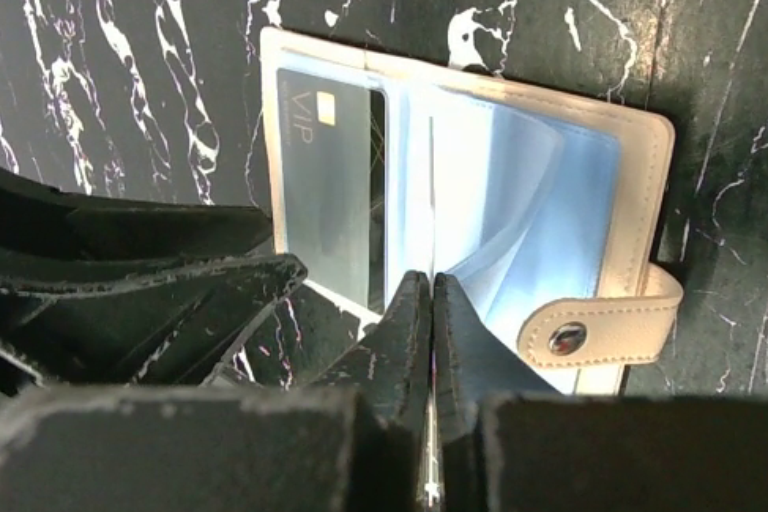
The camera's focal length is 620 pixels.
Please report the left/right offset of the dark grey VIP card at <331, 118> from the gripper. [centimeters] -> left: 3.7
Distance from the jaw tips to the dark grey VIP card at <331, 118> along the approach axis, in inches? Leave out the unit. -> 3.4
